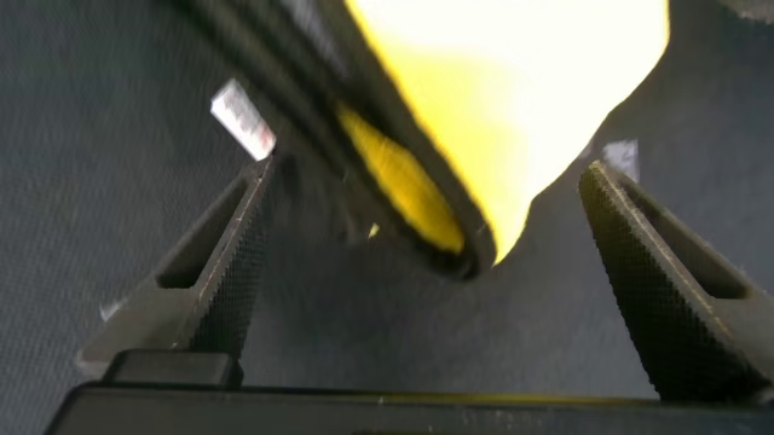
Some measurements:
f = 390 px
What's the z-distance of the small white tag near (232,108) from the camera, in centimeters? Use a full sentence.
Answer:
The small white tag near (232,108) sits 13 cm from the camera.
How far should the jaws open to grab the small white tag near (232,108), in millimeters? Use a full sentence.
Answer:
Measured across, the small white tag near (232,108) comes to 11 mm.
